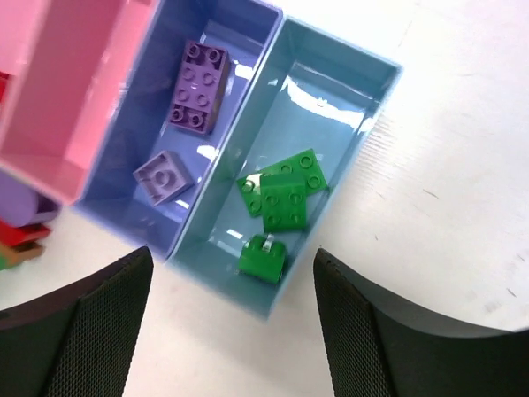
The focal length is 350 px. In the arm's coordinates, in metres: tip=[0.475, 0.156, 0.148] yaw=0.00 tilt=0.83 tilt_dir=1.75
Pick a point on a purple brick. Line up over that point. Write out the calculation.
Purple brick: pixel (205, 64)
Spot straight below the gripper: (264, 230)
Gap right in the picture ≈ -0.047 m
Gap up in the picture ≈ 0.122 m
Picture right, in the arm's axes = (cos(yaw), sin(yaw)) = (cos(0.00), sin(0.00)) = (1.000, 0.000)
Picture up, in the arm's axes = (-sin(yaw), cos(yaw)) = (0.000, 1.000)
Move = gap right × picture right + gap up × picture up = -0.047 × (1.000, 0.000) + 0.122 × (0.000, 1.000) = (-0.047, 0.122) m
Goal = tip + move = (0.475, 0.156) + (-0.047, 0.122) = (0.428, 0.278) m
Length of the move = √((-0.047)² + 0.122²) = 0.131 m
Lined up before moving (within 0.02 m)? 0.131 ≥ 0.02, so no
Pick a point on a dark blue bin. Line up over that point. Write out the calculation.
Dark blue bin: pixel (241, 27)
Spot straight below the gripper: (264, 230)
Gap right in the picture ≈ -0.020 m
Gap up in the picture ≈ 0.148 m
Picture right, in the arm's axes = (cos(yaw), sin(yaw)) = (cos(0.00), sin(0.00)) = (1.000, 0.000)
Picture up, in the arm's axes = (-sin(yaw), cos(yaw)) = (0.000, 1.000)
Move = gap right × picture right + gap up × picture up = -0.020 × (1.000, 0.000) + 0.148 × (0.000, 1.000) = (-0.020, 0.148) m
Goal = tip + move = (0.475, 0.156) + (-0.020, 0.148) = (0.455, 0.304) m
Length of the move = √((-0.020)² + 0.148²) = 0.149 m
Lined up before moving (within 0.02 m)? 0.149 ≥ 0.02, so no
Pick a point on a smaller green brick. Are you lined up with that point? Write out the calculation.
Smaller green brick: pixel (284, 190)
Spot straight below the gripper: (264, 230)
Gap right in the picture ≈ 0.015 m
Gap up in the picture ≈ 0.028 m
Picture right, in the arm's axes = (cos(yaw), sin(yaw)) = (cos(0.00), sin(0.00)) = (1.000, 0.000)
Picture up, in the arm's axes = (-sin(yaw), cos(yaw)) = (0.000, 1.000)
Move = gap right × picture right + gap up × picture up = 0.015 × (1.000, 0.000) + 0.028 × (0.000, 1.000) = (0.015, 0.028) m
Goal = tip + move = (0.475, 0.156) + (0.015, 0.028) = (0.490, 0.184) m
Length of the move = √(0.015² + 0.028²) = 0.032 m
Lined up (within 0.02 m)? 0.032 ≥ 0.02, so no
